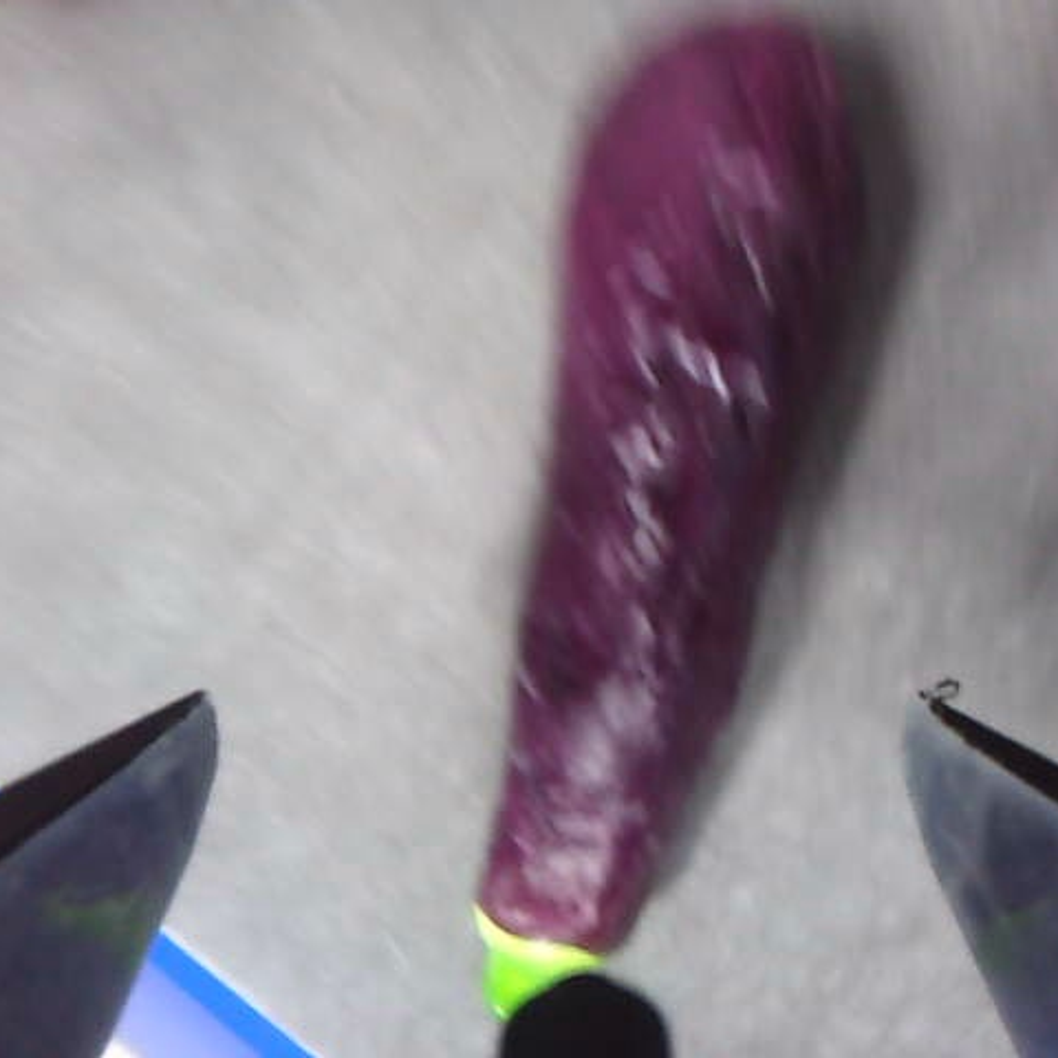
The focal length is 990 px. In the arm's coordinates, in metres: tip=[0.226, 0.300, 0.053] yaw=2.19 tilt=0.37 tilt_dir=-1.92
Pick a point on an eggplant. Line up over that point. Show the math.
Eggplant: pixel (713, 210)
Going straight down, the gripper lands at: (590, 692)
Offset right in the image ≈ 0.017 m
Offset up in the image ≈ 0.068 m
Image right, in the arm's axes = (cos(yaw), sin(yaw)) = (cos(2.19), sin(2.19)) = (-0.580, 0.814)
Image up, in the arm's axes = (-sin(yaw), cos(yaw)) = (-0.814, -0.580)
Move = offset right × image right + offset up × image up = 0.017 × (-0.580, 0.814) + 0.068 × (-0.814, -0.580) = (-0.065, -0.026) m
Goal = tip + move = (0.226, 0.300) + (-0.065, -0.026) = (0.161, 0.274) m
Distance to move = √((-0.065)² + (-0.026)²) = 0.070 m
Lined up before the move (within 0.02 m)? 0.070 ≥ 0.02, so no
